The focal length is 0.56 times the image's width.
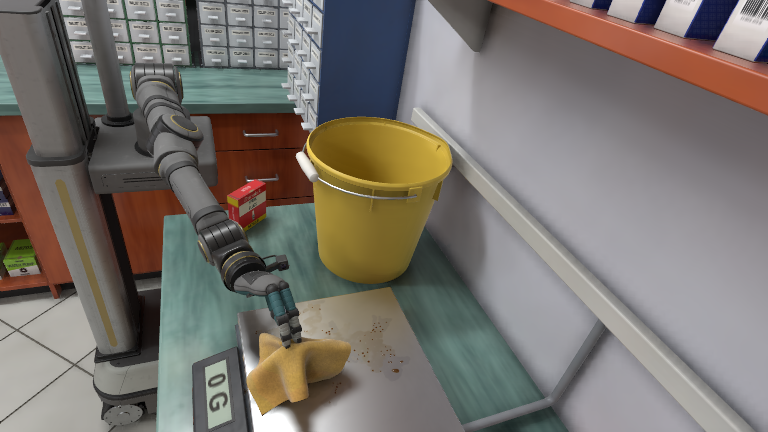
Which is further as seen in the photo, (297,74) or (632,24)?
(297,74)

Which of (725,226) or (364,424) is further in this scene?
(364,424)

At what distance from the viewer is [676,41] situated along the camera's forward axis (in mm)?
280

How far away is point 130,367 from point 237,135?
2.812 feet

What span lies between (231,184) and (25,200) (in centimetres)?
67.9

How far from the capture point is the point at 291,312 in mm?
577

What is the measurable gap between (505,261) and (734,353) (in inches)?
15.10

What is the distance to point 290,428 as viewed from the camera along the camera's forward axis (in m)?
0.573

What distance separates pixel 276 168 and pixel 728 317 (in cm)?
157.2

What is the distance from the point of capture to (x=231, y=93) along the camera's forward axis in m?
1.607

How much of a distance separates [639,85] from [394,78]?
68.9 centimetres

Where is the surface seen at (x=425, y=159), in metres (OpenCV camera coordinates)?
(0.089, -0.121, 0.928)

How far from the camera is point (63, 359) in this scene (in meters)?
1.581

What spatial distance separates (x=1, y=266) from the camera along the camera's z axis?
1.713 meters

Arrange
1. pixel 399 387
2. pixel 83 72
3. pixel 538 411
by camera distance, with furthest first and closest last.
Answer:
pixel 83 72 → pixel 538 411 → pixel 399 387

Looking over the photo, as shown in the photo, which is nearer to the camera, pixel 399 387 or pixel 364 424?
pixel 364 424

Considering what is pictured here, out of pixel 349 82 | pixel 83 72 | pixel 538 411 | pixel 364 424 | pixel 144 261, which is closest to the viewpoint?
pixel 364 424

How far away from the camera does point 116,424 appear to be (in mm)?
1406

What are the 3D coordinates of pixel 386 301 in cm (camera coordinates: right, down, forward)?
(0.5, 15.4, 78.4)

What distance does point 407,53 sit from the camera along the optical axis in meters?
1.102

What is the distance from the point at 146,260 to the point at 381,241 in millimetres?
1416

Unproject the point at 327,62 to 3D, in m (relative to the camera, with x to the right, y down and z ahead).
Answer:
(-0.135, -0.368, 1.040)

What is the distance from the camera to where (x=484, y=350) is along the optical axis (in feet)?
2.629
